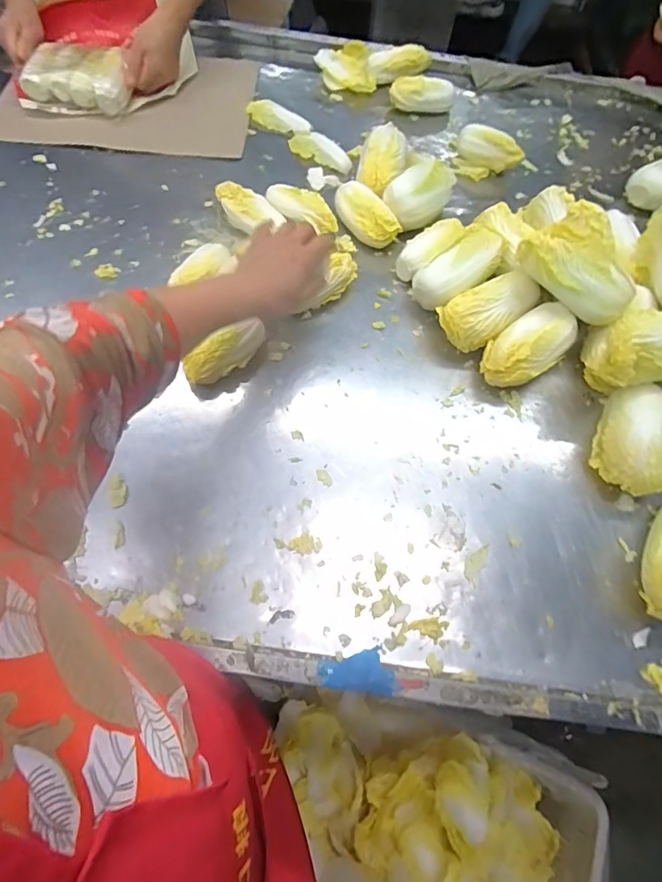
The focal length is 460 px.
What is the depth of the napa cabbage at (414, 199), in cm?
69.7
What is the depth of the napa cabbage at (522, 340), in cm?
59.1
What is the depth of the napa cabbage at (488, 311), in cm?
61.1
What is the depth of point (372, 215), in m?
0.660
